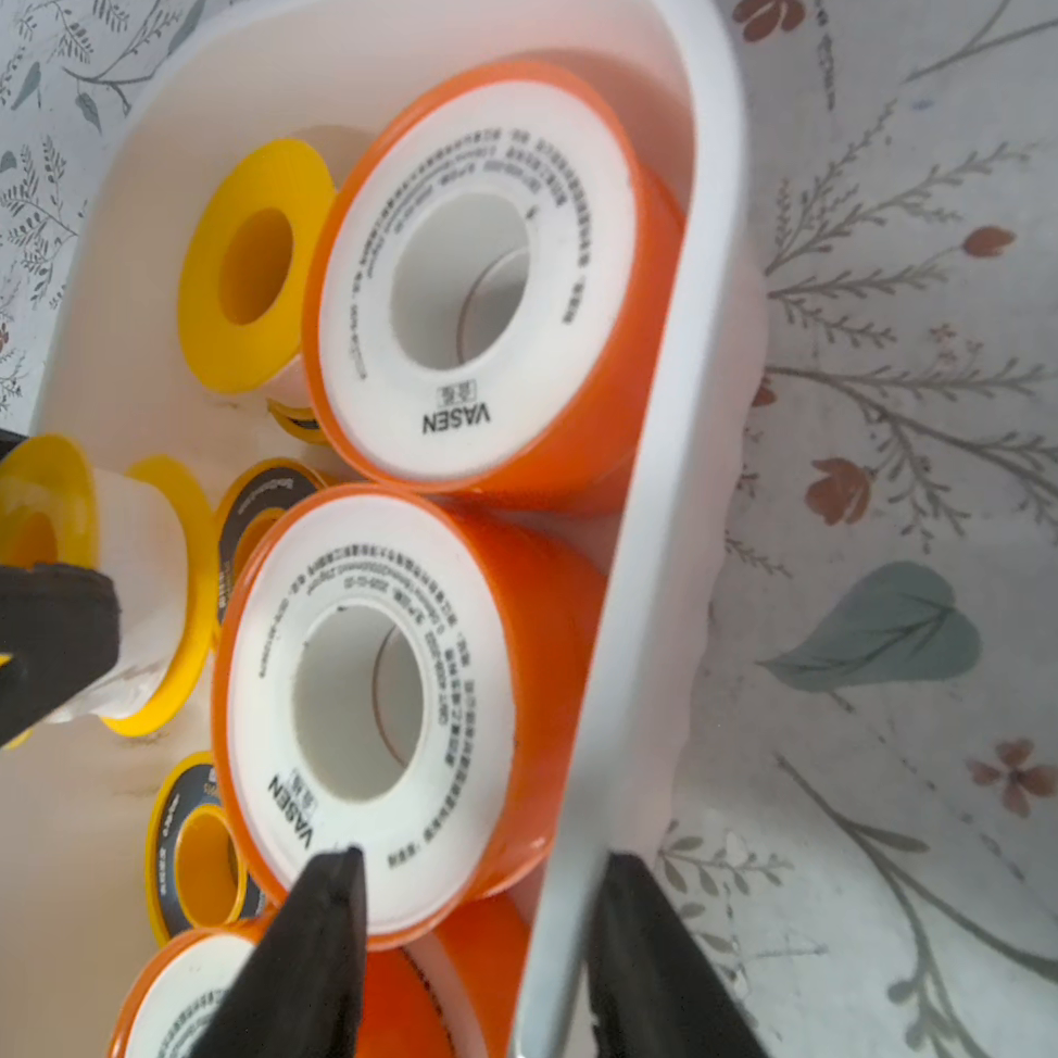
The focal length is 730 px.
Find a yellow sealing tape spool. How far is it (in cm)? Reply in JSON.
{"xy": [266, 214], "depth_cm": 17.6}
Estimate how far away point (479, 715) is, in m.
0.11
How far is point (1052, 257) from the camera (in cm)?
12.3
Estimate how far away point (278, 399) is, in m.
0.17
